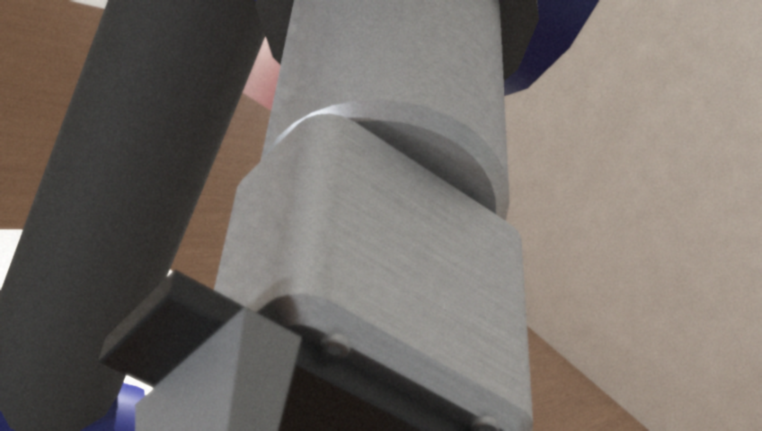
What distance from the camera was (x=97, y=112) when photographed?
49.9 centimetres

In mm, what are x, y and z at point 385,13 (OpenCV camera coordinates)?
(1, -46, 235)

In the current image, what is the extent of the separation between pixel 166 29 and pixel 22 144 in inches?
128.39

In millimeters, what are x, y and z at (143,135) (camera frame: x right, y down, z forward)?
(-113, -38, 498)

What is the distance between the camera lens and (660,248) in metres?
3.707

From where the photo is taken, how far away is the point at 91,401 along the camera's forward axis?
0.544 m

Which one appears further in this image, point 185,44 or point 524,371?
point 185,44

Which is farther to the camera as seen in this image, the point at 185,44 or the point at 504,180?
the point at 185,44

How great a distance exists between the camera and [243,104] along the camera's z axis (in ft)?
18.303

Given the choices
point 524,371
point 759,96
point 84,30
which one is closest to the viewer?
point 524,371

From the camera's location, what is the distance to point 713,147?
361.5 centimetres

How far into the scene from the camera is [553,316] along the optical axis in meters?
4.024

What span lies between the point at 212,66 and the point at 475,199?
297 mm

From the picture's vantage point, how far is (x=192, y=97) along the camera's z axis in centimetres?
49.9

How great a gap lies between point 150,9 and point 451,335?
0.340m

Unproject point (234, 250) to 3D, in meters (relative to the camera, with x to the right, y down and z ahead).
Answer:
(-0.028, 0.007, 0.202)

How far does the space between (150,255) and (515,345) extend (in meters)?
0.353

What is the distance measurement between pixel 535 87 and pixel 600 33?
1.196 ft

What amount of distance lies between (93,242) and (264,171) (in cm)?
32.2

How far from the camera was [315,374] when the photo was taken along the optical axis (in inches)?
6.76

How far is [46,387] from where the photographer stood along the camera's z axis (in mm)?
529

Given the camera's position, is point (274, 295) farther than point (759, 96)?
No

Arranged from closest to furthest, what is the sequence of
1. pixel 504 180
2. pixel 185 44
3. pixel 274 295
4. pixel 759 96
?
1. pixel 274 295
2. pixel 504 180
3. pixel 185 44
4. pixel 759 96
